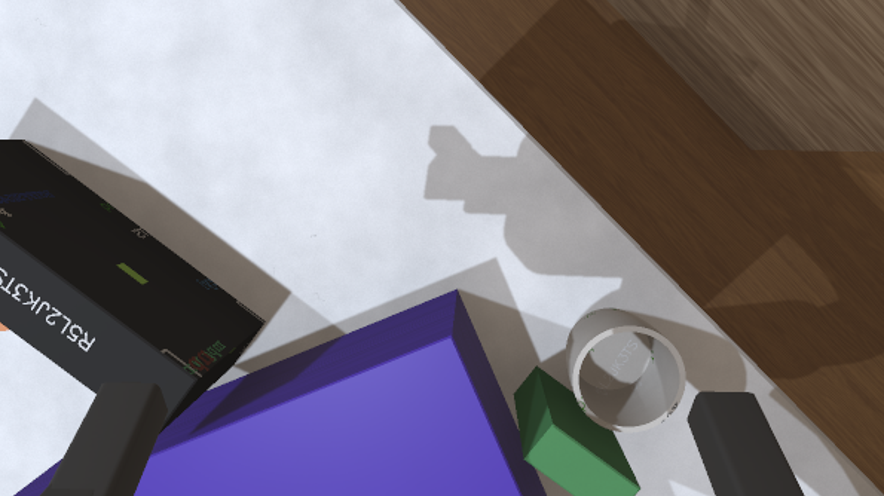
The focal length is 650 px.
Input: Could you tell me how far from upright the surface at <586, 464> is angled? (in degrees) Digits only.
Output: 90
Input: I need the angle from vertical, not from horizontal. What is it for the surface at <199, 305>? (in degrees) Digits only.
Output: 0
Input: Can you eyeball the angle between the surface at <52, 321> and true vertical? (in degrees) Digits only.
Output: 90
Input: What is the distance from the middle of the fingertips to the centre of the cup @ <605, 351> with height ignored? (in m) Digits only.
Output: 0.10
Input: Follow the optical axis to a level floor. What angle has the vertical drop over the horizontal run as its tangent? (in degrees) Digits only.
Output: 81
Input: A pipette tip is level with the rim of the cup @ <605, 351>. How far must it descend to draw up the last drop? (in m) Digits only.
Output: 0.04
